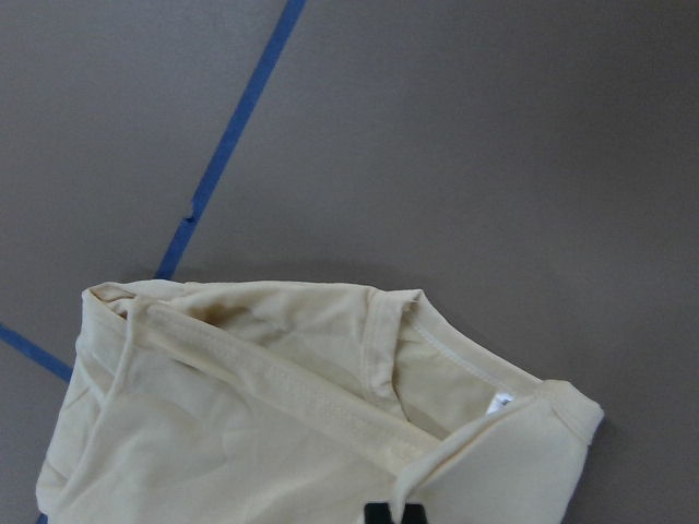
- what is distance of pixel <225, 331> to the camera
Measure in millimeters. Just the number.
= 289
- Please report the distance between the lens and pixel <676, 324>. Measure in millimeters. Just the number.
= 255
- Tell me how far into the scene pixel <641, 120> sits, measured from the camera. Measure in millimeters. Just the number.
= 256
